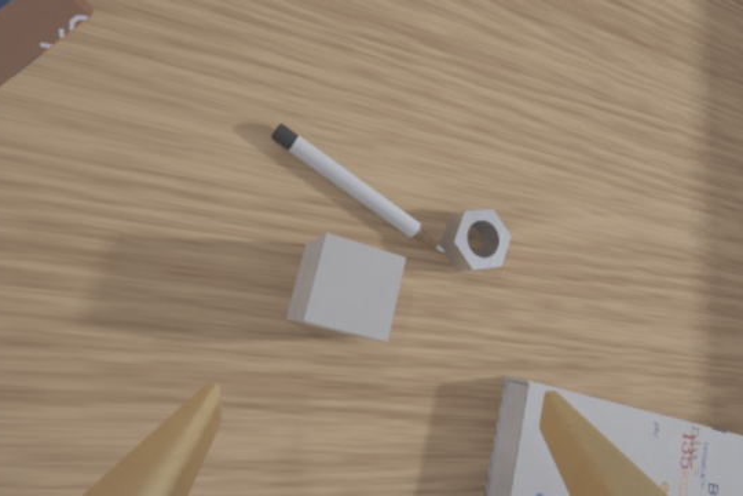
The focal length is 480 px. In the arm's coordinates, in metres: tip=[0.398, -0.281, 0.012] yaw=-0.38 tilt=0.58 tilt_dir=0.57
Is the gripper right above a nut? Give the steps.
Nut: at (487, 233)
Going straight down, the gripper lands at: (309, 369)
Error right in the picture ≈ 0.099 m
Error up in the picture ≈ 0.075 m
Picture right, in the arm's axes = (cos(yaw), sin(yaw)) = (cos(-0.38), sin(-0.38)) = (0.929, -0.371)
Picture up, in the arm's axes = (-sin(yaw), cos(yaw)) = (0.371, 0.929)
Move = error right × picture right + error up × picture up = 0.099 × (0.929, -0.371) + 0.075 × (0.371, 0.929) = (0.120, 0.033) m
Target = tip + move = (0.398, -0.281) + (0.120, 0.033) = (0.518, -0.248) m
Distance to move = √(0.120² + 0.033²) = 0.124 m
Lined up (within 0.02 m)? 0.124 ≥ 0.02, so no
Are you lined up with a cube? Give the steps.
Cube: at (347, 287)
Going straight down, the gripper lands at: (309, 369)
Error right in the picture ≈ 0.006 m
Error up in the picture ≈ 0.039 m
Picture right, in the arm's axes = (cos(yaw), sin(yaw)) = (cos(-0.38), sin(-0.38)) = (0.929, -0.371)
Picture up, in the arm's axes = (-sin(yaw), cos(yaw)) = (0.371, 0.929)
Move = error right × picture right + error up × picture up = 0.006 × (0.929, -0.371) + 0.039 × (0.371, 0.929) = (0.020, 0.034) m
Target = tip + move = (0.398, -0.281) + (0.020, 0.034) = (0.418, -0.247) m
Distance to move = √(0.020² + 0.034²) = 0.039 m
Lined up (within 0.02 m)? 0.039 ≥ 0.02, so no
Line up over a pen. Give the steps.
Pen: at (351, 185)
Going straight down, the gripper lands at: (309, 369)
Error right in the picture ≈ 0.015 m
Error up in the picture ≈ 0.093 m
Picture right, in the arm's axes = (cos(yaw), sin(yaw)) = (cos(-0.38), sin(-0.38)) = (0.929, -0.371)
Picture up, in the arm's axes = (-sin(yaw), cos(yaw)) = (0.371, 0.929)
Move = error right × picture right + error up × picture up = 0.015 × (0.929, -0.371) + 0.093 × (0.371, 0.929) = (0.048, 0.081) m
Target = tip + move = (0.398, -0.281) + (0.048, 0.081) = (0.446, -0.200) m
Distance to move = √(0.048² + 0.081²) = 0.094 m
Already lined up (within 0.02 m)? 0.094 ≥ 0.02, so no
